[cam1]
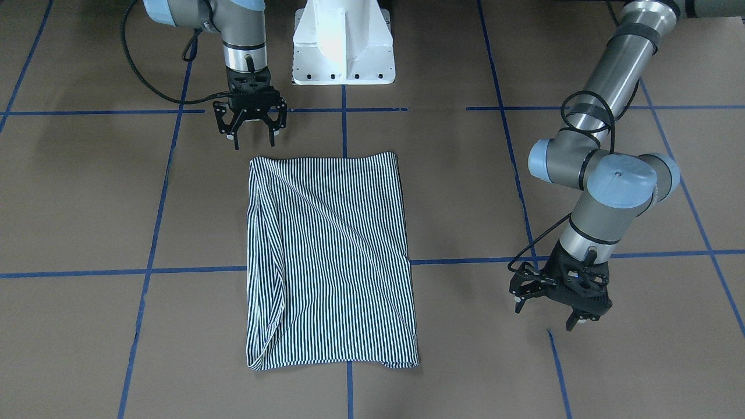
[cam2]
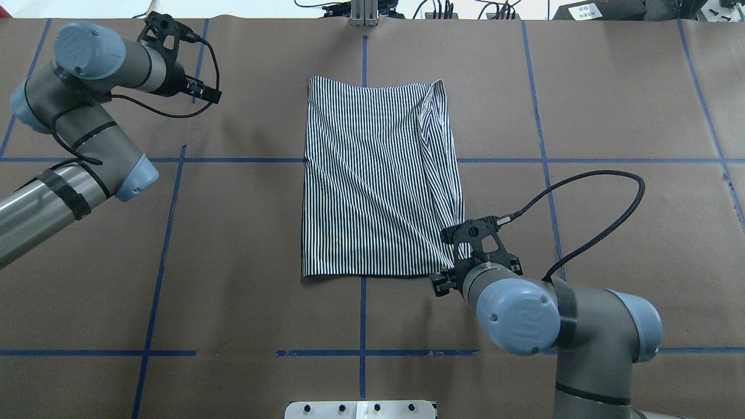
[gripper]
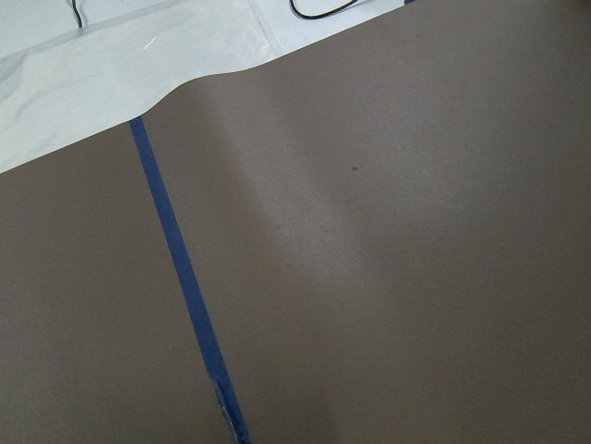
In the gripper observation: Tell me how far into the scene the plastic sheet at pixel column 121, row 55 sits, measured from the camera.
50.6 centimeters.
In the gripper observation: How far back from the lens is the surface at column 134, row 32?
Looks like 52.3 centimeters.
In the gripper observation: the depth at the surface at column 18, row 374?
The depth is 24.1 centimeters.
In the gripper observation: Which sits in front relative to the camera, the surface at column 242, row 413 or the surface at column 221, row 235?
It's the surface at column 242, row 413.
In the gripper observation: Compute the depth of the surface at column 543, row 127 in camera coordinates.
The camera is 27.1 centimeters from the surface at column 543, row 127.
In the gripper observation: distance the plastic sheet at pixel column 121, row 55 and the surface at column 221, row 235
It's about 35.5 centimeters.
